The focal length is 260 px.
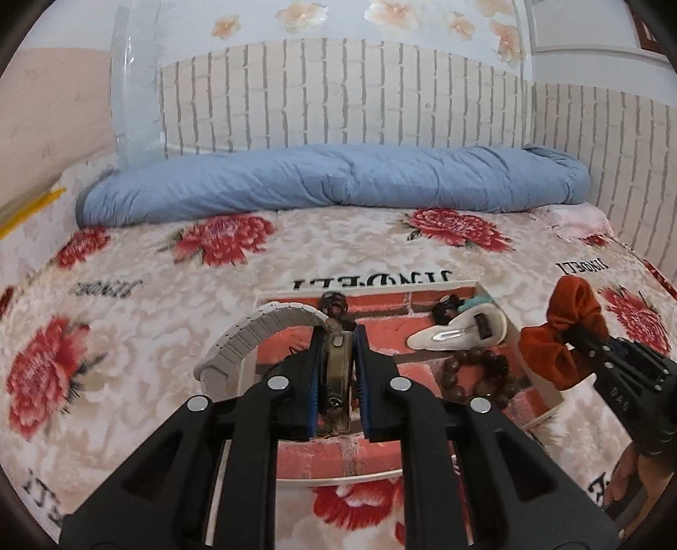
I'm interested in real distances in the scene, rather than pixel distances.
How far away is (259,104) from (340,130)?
36.6cm

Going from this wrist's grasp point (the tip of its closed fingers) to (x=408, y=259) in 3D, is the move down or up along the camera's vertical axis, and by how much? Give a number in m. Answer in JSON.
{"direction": "up", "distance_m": 0.054}

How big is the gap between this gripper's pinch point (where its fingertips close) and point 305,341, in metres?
0.190

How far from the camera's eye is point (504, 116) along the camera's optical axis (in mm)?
956

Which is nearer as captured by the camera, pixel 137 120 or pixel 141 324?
pixel 141 324

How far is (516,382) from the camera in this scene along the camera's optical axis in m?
0.241

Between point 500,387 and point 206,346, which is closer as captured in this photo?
point 500,387

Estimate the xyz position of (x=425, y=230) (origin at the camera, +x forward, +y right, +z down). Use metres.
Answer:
(0.601, 0.211, -0.094)

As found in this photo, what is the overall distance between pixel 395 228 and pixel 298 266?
0.878 feet

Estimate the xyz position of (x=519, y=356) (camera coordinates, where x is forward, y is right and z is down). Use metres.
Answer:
(0.266, 0.235, 0.114)

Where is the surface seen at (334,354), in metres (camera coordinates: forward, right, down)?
(0.100, -0.002, 0.033)

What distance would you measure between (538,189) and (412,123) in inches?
23.74

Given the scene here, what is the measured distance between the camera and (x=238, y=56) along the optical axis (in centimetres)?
75.2

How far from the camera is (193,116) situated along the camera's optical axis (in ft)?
2.829

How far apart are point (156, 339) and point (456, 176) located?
0.831 metres

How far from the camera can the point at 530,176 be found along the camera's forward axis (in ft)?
2.209

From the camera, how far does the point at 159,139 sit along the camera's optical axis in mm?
872

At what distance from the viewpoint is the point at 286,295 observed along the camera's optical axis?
0.342 m

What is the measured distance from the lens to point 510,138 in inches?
40.20

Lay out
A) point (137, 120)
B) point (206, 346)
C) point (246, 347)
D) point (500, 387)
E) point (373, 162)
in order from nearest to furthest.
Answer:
1. point (246, 347)
2. point (500, 387)
3. point (206, 346)
4. point (373, 162)
5. point (137, 120)

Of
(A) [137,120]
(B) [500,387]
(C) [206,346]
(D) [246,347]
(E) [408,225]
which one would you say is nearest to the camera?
(D) [246,347]

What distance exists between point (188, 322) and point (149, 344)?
68mm

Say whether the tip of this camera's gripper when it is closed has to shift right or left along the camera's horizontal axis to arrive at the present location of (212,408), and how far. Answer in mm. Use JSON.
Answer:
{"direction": "left", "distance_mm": 37}

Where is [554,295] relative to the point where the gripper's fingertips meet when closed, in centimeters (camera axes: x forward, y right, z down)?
(3.4, 18.4, -1.3)

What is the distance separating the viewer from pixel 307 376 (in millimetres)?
82

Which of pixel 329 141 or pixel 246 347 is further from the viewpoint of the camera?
pixel 329 141

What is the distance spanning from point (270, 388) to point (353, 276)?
1.203 feet
